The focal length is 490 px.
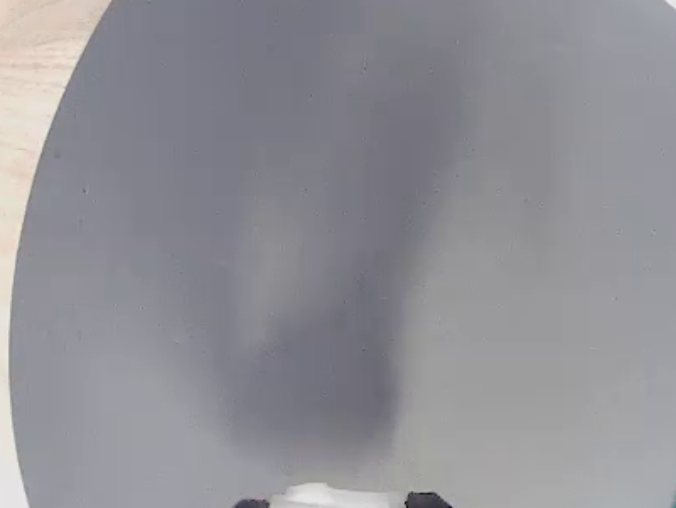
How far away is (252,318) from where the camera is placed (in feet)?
0.322

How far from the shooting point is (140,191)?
10.0 cm

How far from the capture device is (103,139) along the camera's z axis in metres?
0.100

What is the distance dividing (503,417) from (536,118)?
0.221 feet

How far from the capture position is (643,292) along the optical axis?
0.304 ft

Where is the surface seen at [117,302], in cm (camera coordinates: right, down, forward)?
(-5.2, 1.1, 10.0)

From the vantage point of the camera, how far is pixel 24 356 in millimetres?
102

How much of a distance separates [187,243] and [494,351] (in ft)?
0.227

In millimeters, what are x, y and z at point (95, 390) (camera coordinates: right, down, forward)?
(-63, 34, 100)

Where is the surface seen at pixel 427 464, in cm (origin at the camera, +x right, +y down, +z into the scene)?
(2.0, 4.7, 9.6)

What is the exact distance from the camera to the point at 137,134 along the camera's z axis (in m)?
0.100

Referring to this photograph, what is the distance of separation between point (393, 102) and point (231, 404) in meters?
0.074

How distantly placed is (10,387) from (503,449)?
0.143 metres

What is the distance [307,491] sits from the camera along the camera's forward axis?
9.6cm

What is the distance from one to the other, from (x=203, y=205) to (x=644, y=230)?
10.4cm

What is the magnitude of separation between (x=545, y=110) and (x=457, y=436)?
0.076 m

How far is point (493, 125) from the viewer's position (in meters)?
0.095

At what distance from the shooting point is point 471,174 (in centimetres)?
9.5
